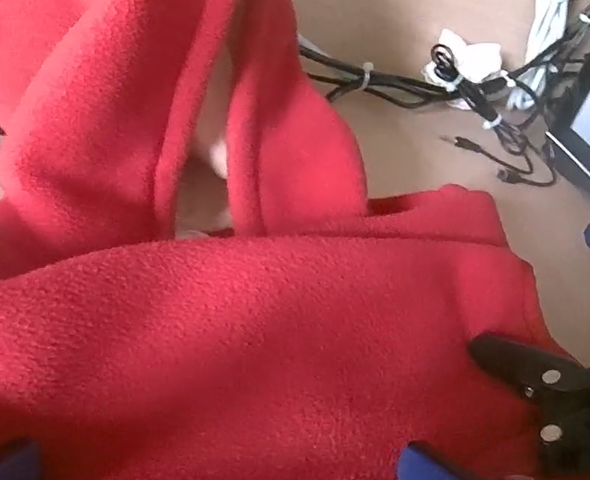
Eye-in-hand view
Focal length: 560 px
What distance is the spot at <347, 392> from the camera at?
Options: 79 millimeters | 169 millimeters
169 millimeters
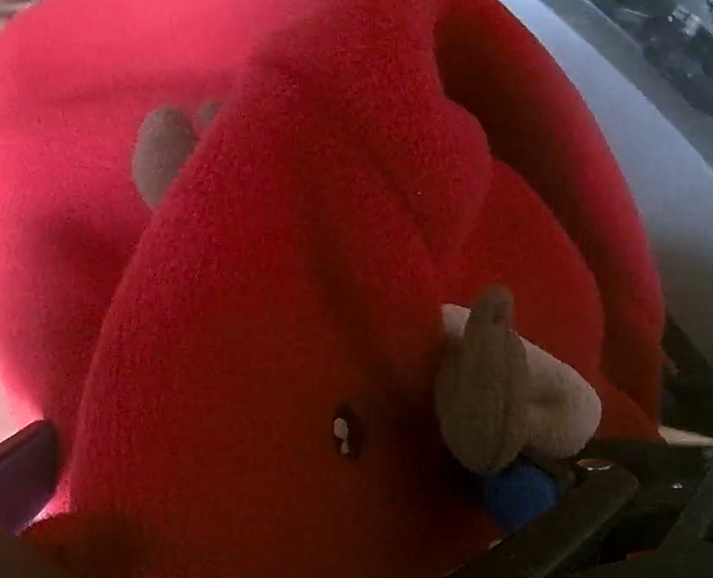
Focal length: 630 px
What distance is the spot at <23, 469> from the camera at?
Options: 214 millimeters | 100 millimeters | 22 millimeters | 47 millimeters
100 millimeters
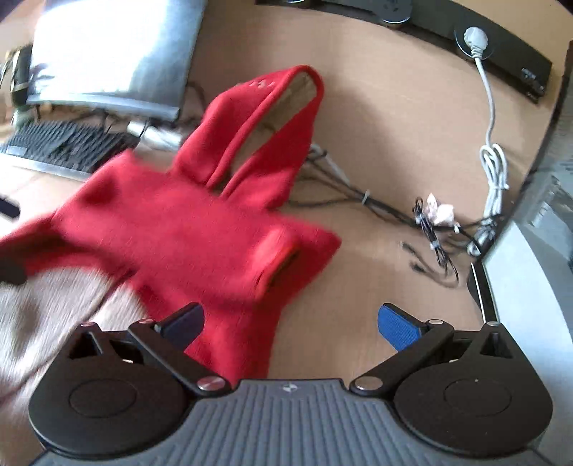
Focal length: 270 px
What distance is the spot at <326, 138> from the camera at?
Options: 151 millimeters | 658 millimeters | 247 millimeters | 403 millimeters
403 millimeters
